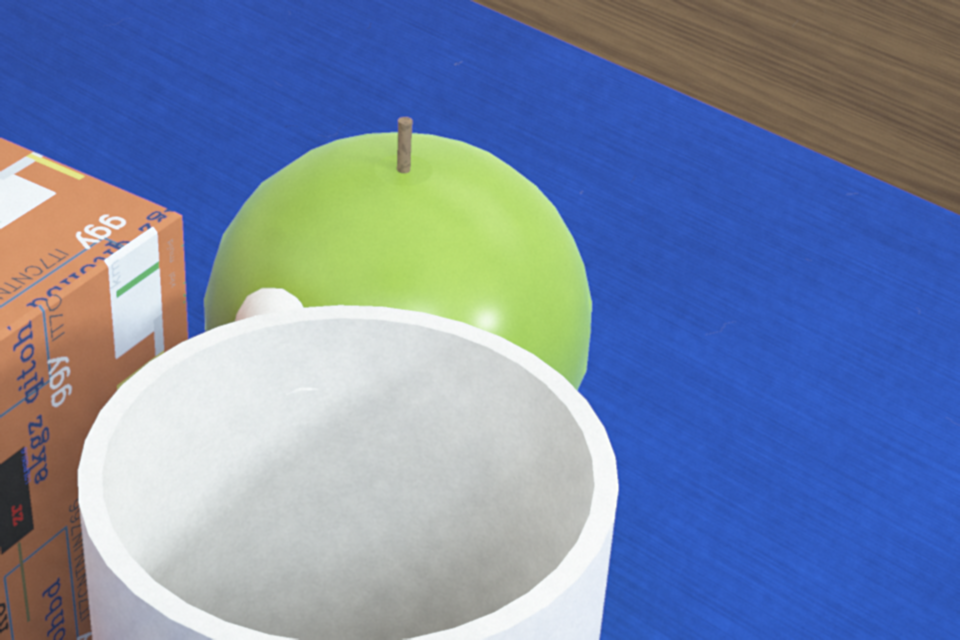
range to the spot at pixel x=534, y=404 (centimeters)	27
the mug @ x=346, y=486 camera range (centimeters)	29
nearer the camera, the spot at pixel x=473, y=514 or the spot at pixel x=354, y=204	spot at pixel x=473, y=514
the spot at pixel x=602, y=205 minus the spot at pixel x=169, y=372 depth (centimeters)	20
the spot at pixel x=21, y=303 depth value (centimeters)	28
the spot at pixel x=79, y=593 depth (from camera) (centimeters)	32
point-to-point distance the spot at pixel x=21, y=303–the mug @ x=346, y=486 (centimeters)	6
